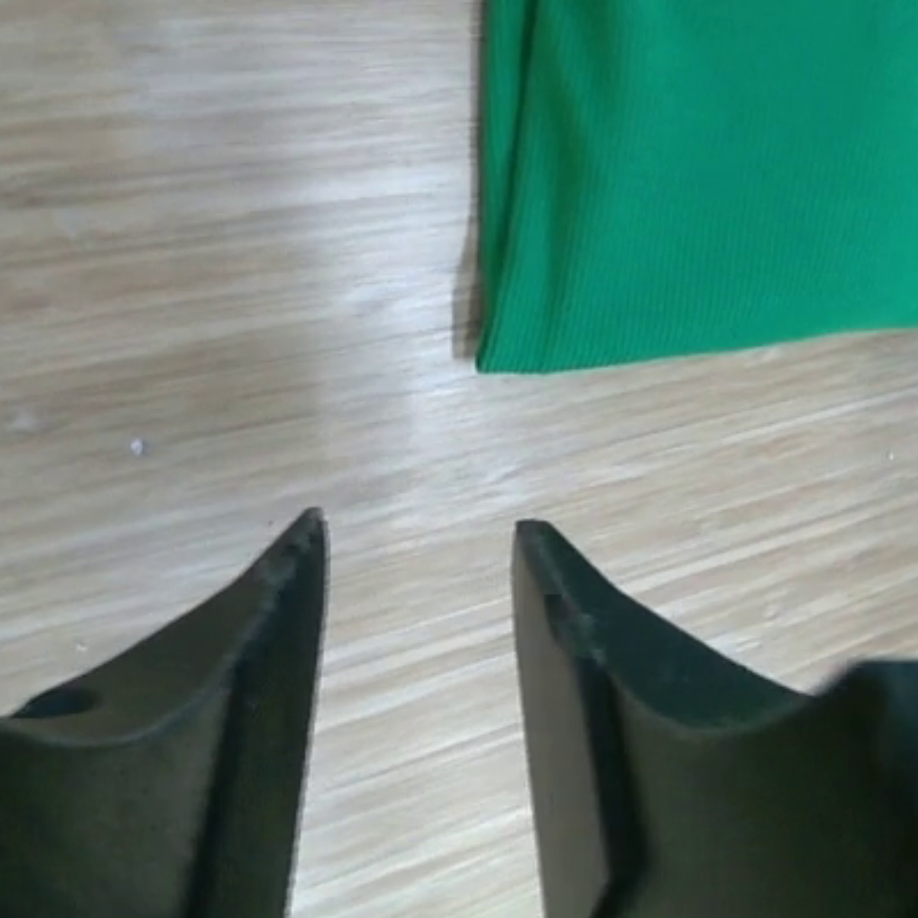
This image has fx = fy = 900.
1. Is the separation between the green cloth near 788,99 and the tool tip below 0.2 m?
Yes.
